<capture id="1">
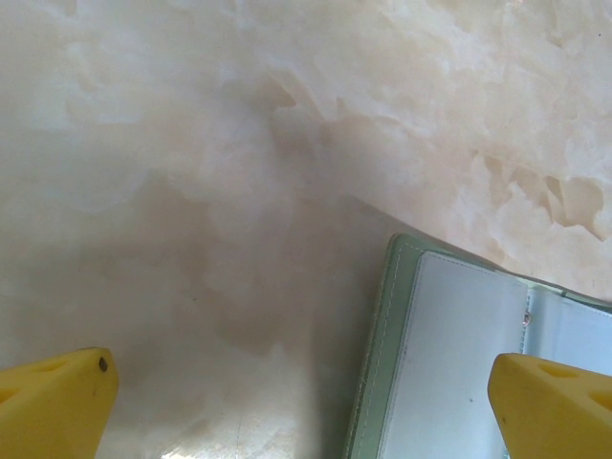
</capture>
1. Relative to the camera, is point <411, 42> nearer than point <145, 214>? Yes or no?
no
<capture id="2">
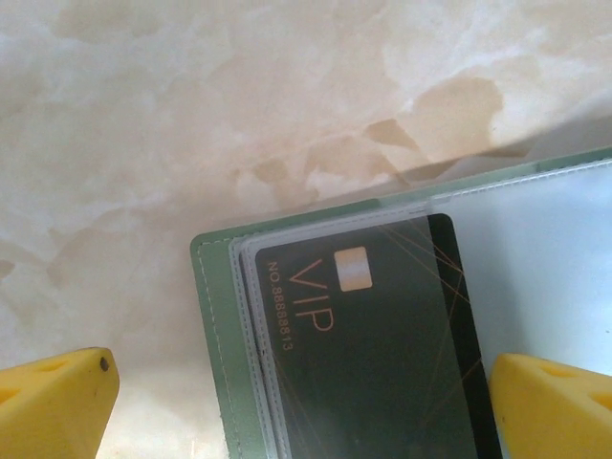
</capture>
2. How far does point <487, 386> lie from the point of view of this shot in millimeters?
96 mm
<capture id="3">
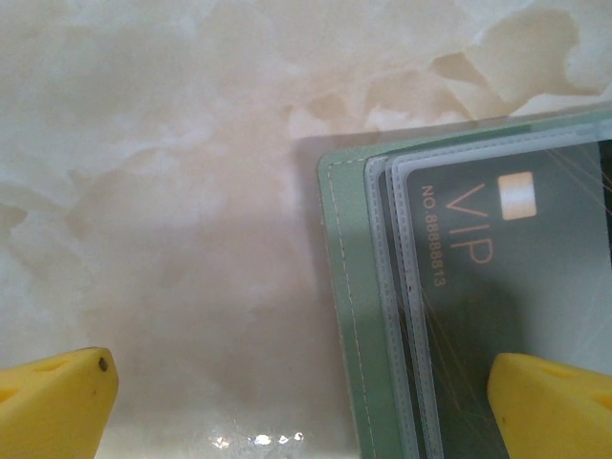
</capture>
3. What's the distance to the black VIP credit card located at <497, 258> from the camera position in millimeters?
92 mm
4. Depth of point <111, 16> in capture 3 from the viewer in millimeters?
105 mm
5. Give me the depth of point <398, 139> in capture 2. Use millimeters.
112 mm
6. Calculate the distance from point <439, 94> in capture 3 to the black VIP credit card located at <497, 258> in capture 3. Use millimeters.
47 mm
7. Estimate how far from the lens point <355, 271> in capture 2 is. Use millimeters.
99 mm
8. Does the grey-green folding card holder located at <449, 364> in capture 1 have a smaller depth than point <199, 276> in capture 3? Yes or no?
no
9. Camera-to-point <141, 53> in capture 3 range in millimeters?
105 mm
